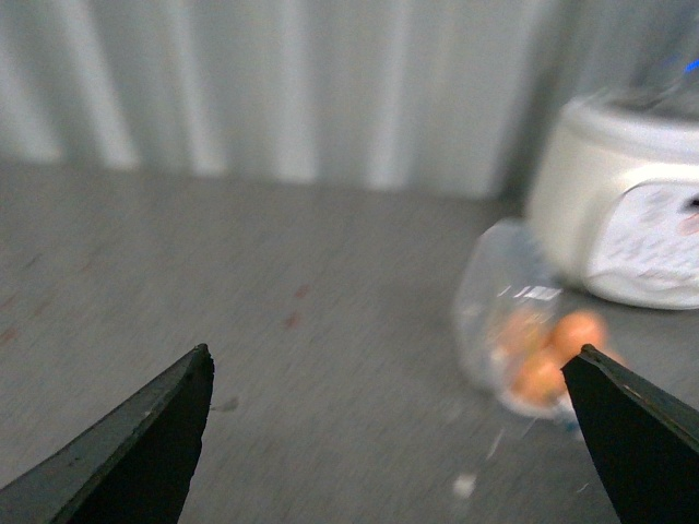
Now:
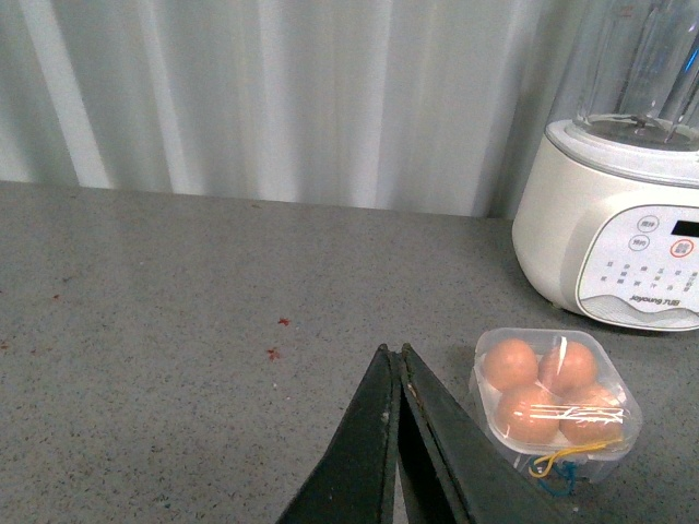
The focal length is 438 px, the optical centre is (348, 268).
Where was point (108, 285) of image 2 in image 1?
[135, 257]
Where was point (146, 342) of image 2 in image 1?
[172, 309]
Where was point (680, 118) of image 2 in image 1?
[697, 96]
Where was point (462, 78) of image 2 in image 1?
[480, 57]
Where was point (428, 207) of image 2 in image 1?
[444, 188]
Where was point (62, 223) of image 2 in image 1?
[91, 199]
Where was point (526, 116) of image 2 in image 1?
[545, 95]
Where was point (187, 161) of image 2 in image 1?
[208, 140]
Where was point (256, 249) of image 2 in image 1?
[274, 226]
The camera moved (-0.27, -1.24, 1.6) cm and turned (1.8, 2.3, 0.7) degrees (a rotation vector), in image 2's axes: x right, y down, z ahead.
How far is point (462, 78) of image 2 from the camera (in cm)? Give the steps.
Match in image 1: (480, 57)
Lens distortion: small
Without the rotation = (480, 57) rotated by (-1.8, -2.3, -0.7) degrees = (457, 74)
Parallax in x = 457 - 462 = -5 px, too small to triangulate
Depth by eye: about 58.9 cm
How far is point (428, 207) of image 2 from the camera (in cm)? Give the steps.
Match in image 1: (444, 188)
Lens distortion: small
Without the rotation = (444, 188) rotated by (-1.8, -2.3, -0.7) degrees = (424, 202)
Parallax in y = 202 - 207 = -5 px, too small to triangulate
Depth by eye: about 69.7 cm
